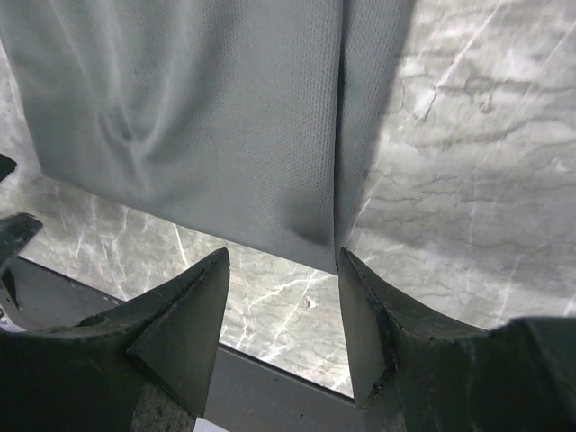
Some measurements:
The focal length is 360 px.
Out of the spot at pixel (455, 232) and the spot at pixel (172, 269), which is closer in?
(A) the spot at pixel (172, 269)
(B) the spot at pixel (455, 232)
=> B
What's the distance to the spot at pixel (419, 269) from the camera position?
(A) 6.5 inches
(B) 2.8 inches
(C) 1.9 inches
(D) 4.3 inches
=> A
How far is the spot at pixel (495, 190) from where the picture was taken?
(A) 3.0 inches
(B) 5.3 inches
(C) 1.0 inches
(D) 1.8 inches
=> B
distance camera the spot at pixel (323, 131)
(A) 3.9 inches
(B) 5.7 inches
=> B
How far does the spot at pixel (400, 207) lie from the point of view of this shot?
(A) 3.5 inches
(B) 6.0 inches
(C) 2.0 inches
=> B
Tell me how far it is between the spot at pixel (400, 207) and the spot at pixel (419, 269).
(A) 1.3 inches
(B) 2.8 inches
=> A
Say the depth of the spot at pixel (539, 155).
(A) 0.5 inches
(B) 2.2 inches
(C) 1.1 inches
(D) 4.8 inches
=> D
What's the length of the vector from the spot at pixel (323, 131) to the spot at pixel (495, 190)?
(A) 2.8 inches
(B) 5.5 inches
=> A
